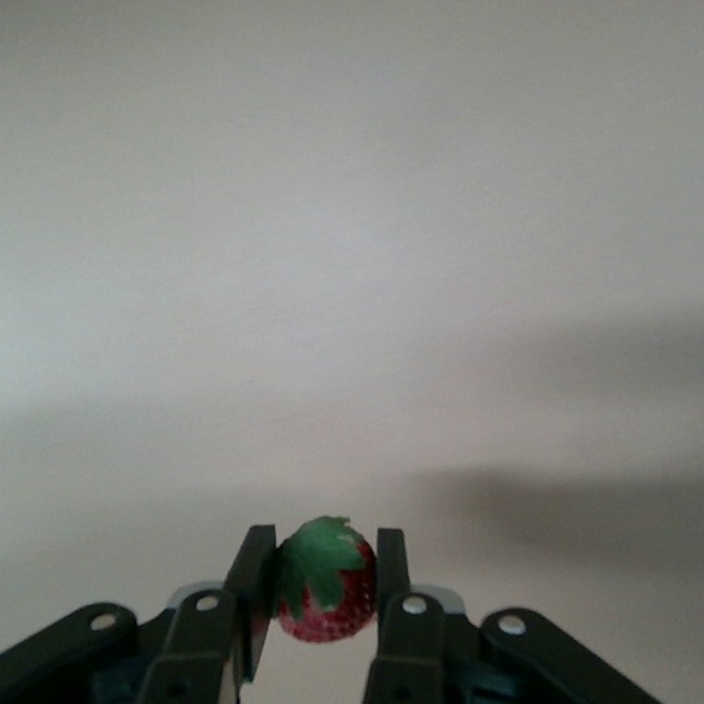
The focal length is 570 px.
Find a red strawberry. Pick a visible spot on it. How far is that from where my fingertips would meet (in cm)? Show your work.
Where the fingertips would meet: at (328, 561), depth: about 16.4 cm
Red strawberry: at (324, 594), depth: about 13.8 cm
Ahead = object depth - fingertip depth = 13.8 - 16.4 = -2.6 cm
Right of the fingertips: about 0.1 cm
Down from the fingertips: about -0.1 cm
Total distance = sqrt(ahead^2 + right^2 + down^2) = sqrt((-2.6)^2 + 0.1^2 + (-0.1)^2) = 2.6 cm
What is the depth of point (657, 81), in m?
0.201
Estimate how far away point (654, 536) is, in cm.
21.5
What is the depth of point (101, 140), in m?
0.269
